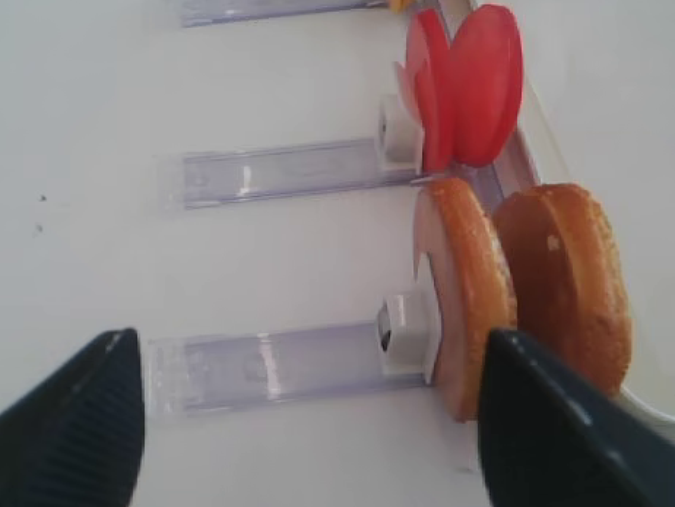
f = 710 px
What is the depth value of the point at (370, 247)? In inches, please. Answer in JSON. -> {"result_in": 14.5}
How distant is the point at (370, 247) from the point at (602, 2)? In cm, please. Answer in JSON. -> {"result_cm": 24.3}
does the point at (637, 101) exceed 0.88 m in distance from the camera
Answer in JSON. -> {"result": false}
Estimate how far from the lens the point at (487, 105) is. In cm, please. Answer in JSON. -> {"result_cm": 33.7}
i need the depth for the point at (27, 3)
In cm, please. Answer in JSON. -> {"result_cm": 47.5}
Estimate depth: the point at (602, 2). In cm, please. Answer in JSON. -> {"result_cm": 46.5}
